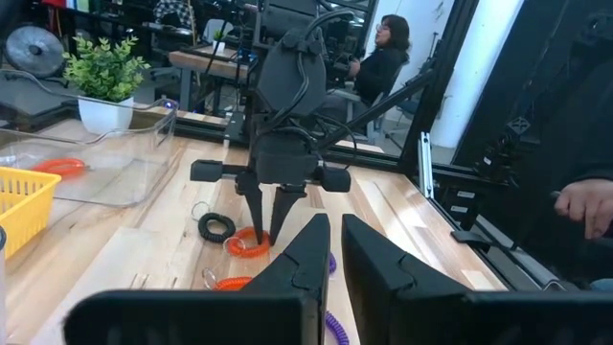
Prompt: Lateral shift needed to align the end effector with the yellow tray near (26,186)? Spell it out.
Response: Thirty centimetres left

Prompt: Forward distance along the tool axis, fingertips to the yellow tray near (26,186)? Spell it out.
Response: Nineteen centimetres

